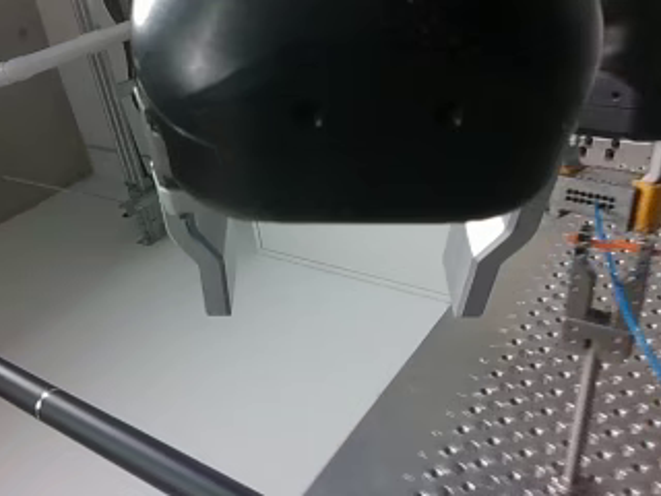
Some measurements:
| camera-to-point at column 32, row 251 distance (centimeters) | 217 |
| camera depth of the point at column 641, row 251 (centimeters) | 28 |
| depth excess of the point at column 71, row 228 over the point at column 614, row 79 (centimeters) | 194 |
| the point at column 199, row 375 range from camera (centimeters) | 153 |
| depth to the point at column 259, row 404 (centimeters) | 142 |
